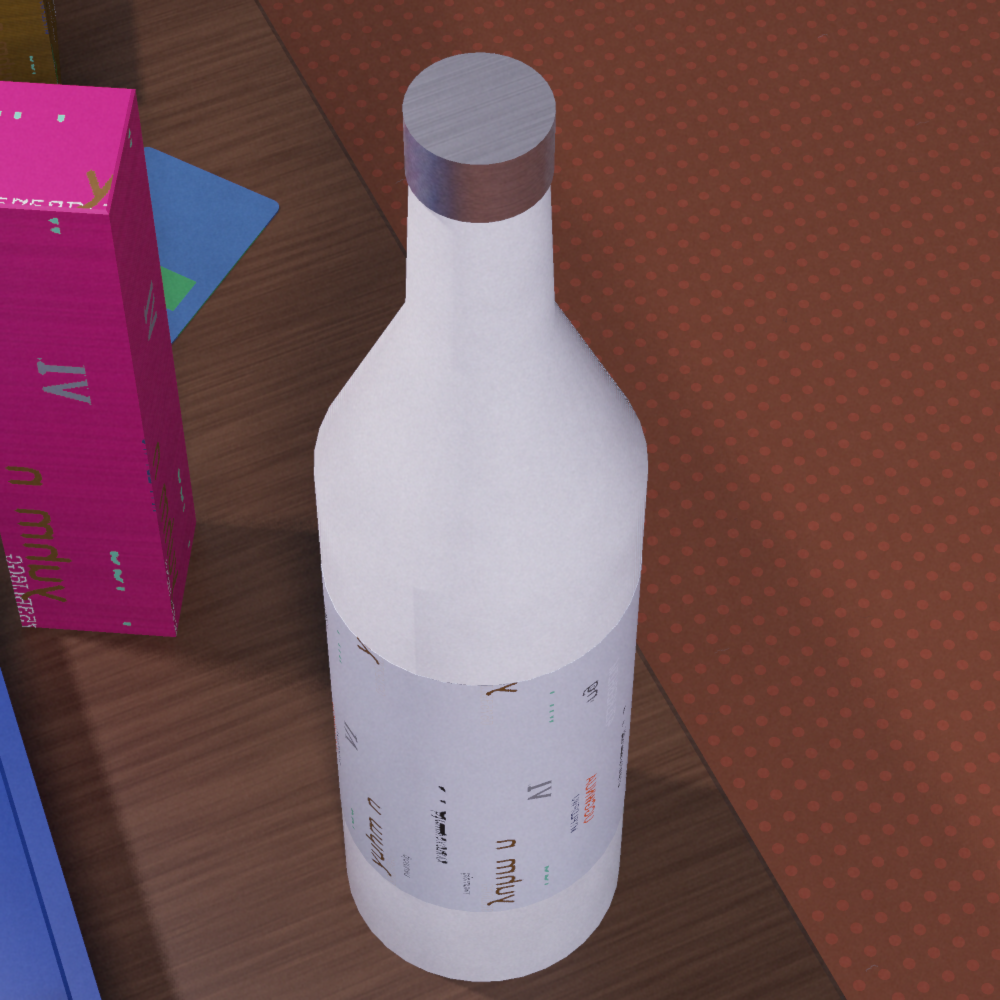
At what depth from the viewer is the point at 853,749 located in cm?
170.4

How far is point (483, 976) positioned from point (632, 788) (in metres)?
0.07

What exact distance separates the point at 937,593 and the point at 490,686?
3.692 ft

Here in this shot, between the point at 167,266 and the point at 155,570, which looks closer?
the point at 155,570

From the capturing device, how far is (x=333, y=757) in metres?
0.84

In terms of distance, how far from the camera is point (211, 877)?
81.5cm

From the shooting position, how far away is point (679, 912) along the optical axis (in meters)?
0.81

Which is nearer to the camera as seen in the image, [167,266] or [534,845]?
[534,845]

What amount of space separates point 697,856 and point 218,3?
14.45 inches

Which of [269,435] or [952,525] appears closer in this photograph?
[269,435]

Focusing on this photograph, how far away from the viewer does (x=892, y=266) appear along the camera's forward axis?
1919 mm

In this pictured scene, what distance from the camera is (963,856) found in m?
1.66

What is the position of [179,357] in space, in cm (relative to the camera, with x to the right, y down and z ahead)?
(-10.1, -4.5, 92.3)

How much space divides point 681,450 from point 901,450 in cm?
13.7

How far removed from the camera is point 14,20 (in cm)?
93.2

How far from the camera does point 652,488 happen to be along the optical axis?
181.4cm

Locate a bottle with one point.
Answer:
(481,561)

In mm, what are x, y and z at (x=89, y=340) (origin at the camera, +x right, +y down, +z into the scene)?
(-105, -41, 750)
